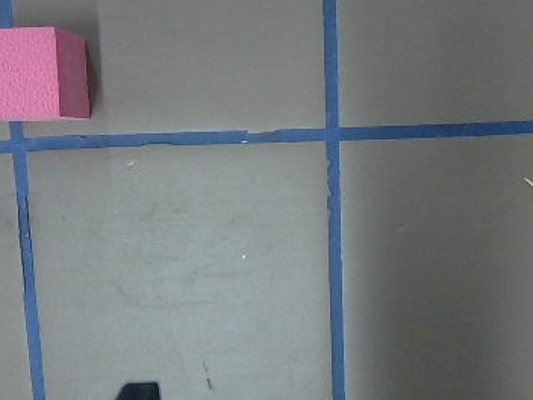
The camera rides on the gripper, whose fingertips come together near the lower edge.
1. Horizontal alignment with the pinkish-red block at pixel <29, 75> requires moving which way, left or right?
left
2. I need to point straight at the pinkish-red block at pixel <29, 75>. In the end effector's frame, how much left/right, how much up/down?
left by 21.4 cm / up by 6.9 cm
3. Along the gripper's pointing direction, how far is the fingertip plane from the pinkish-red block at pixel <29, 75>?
32.7 cm
